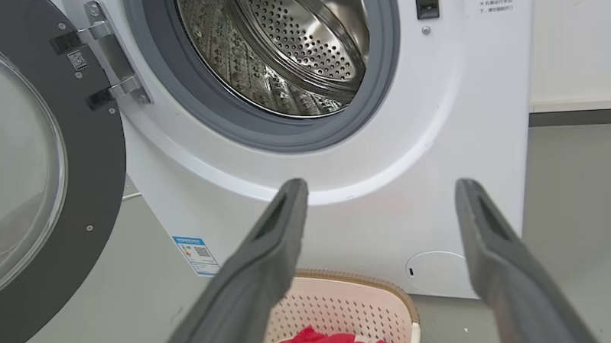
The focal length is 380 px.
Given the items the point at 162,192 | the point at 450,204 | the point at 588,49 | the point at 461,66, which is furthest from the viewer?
the point at 588,49

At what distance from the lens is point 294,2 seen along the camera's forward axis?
0.797 meters

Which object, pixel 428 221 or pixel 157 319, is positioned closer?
pixel 428 221

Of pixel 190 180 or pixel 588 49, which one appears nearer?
pixel 190 180

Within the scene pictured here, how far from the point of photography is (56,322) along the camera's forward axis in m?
0.895

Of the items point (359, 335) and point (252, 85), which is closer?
point (359, 335)

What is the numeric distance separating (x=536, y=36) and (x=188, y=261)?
0.926m

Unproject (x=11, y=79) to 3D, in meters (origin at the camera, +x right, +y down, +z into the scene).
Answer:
(-0.318, -0.101, 0.463)

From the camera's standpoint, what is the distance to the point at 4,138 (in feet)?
1.545

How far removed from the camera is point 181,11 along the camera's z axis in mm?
556

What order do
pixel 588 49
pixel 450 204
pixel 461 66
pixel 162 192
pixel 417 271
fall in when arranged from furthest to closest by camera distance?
pixel 588 49
pixel 162 192
pixel 417 271
pixel 450 204
pixel 461 66

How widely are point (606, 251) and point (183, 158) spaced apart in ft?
2.428

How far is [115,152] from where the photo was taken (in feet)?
1.831

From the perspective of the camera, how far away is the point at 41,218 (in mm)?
513

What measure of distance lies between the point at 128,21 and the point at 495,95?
456 millimetres

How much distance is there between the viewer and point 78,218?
54.1 cm

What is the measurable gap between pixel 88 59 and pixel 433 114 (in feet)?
1.418

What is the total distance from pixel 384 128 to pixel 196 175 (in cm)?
31.0

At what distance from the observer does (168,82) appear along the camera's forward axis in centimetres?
55.3

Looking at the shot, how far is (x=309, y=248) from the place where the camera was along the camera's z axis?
0.630 m

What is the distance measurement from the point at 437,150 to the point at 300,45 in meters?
0.502

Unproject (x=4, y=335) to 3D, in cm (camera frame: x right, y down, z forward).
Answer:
(-35.8, 19.7, 50.4)

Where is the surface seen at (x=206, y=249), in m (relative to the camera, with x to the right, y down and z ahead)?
(-0.181, 0.145, 0.744)
